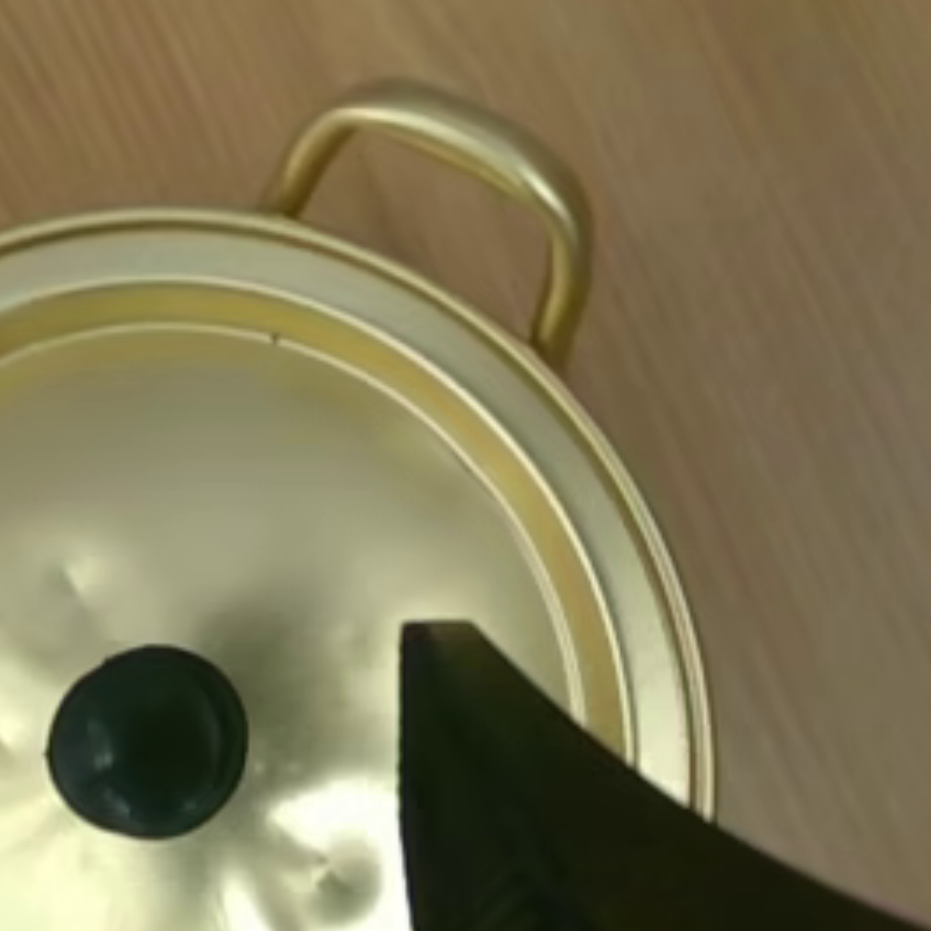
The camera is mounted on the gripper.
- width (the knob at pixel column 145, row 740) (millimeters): 27
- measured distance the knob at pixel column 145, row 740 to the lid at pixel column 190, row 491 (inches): 1.7
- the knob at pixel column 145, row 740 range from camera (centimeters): 18.4
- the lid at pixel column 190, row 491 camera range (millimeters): 213
